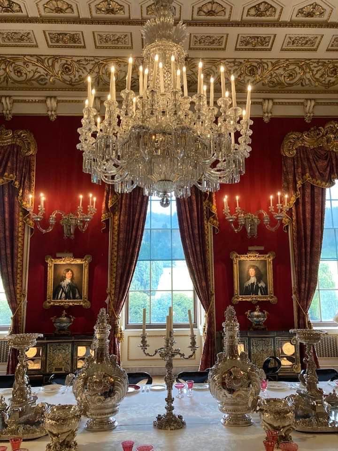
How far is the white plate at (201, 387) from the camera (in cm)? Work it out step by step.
Edges: (192, 387), (208, 387)
Real size ≈ 14.2 cm
Size in pixels = 208 − 192 = 16 px
Focal length ≈ 380 px
Distance = focal length × real size / size in pixels = 380 × 14.2 / 16 = 337.2 cm
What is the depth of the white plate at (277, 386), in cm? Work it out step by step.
Edges: (267, 385), (287, 387)
Real size ≈ 18.2 cm
Size in pixels = √((287 − 267)² + (387 − 385)²) = 20 px
Distance = focal length × real size / size in pixels = 380 × 18.2 / 20 = 345.8 cm
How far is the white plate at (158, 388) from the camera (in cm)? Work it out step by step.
Edges: (149, 387), (165, 387)
Real size ≈ 14.1 cm
Size in pixels = 165 − 149 = 16 px
Distance = focal length × real size / size in pixels = 380 × 14.1 / 16 = 334.9 cm
